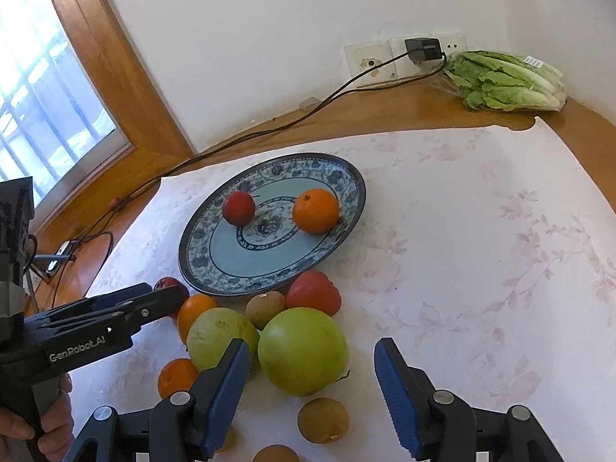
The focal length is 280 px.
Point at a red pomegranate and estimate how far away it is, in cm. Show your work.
Location: (238, 207)
Edge pixels: (230, 224), (248, 193)
Size in the image = √((248 − 230)² + (224 − 193)²) = 36 px
True size ≈ 3.2 cm
Distance from the camera = focal length × true size / size in the image = 280 × 3.2 / 36 = 24.9 cm
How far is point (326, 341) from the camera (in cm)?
12.7
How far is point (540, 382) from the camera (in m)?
0.10
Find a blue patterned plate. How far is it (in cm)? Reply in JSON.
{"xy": [205, 236], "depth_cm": 25.7}
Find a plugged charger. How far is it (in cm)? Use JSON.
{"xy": [424, 49], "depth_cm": 32.4}
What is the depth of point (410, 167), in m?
0.24
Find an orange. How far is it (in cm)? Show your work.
Location: (315, 210)
Edge pixels: (291, 210), (340, 210)
Size in the image = 340 − 291 = 49 px
True size ≈ 3.6 cm
Distance from the camera = focal length × true size / size in the image = 280 × 3.6 / 49 = 20.6 cm
